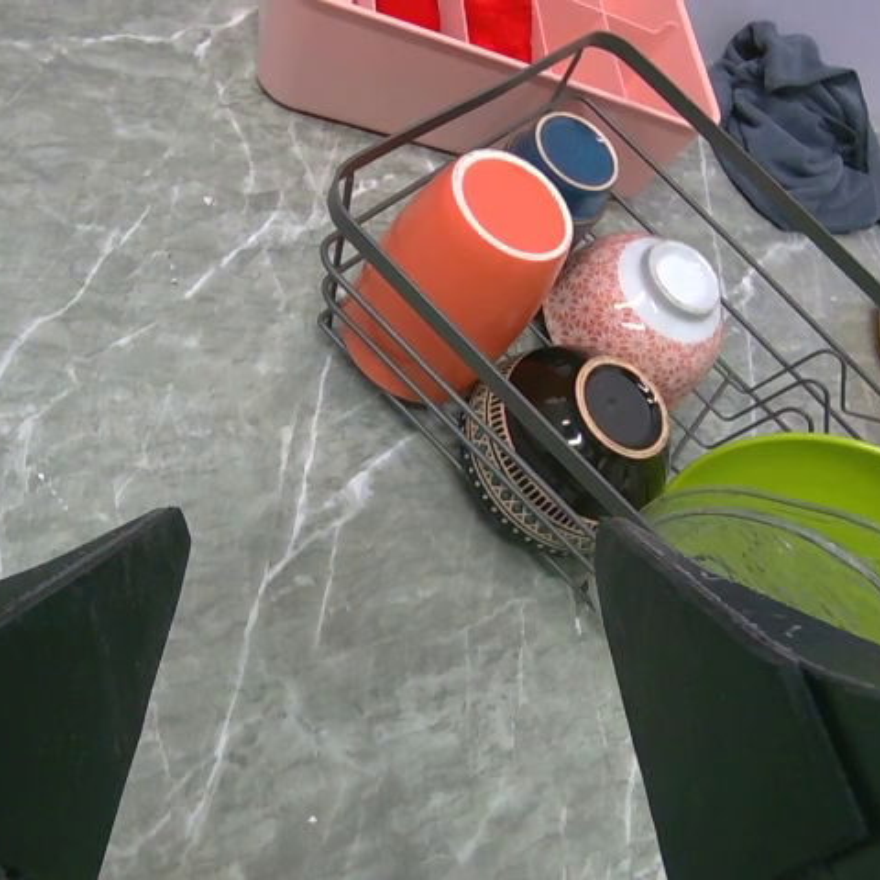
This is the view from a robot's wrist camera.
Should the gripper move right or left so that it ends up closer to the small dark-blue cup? Right
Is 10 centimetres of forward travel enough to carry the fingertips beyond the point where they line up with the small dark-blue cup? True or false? False
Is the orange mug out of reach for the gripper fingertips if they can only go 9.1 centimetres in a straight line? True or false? True
